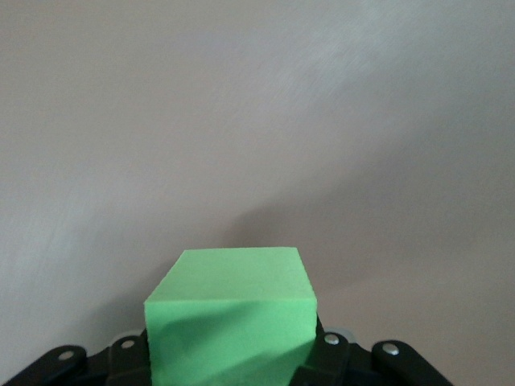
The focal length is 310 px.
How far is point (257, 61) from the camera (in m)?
0.206
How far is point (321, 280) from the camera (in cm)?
22.7
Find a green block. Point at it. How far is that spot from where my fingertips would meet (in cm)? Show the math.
Where the fingertips would meet: at (239, 307), depth ~ 16.4 cm
Green block: at (231, 313), depth ~ 10.5 cm
Ahead = object depth - fingertip depth = 10.5 - 16.4 = -5.9 cm
Right of the fingertips ~ 0.1 cm
Down from the fingertips ~ -1.9 cm
Total distance = sqrt(ahead**2 + right**2 + down**2) = sqrt((-5.9)**2 + 0.1**2 + (-1.9)**2) = 6.2 cm
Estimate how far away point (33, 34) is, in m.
0.195
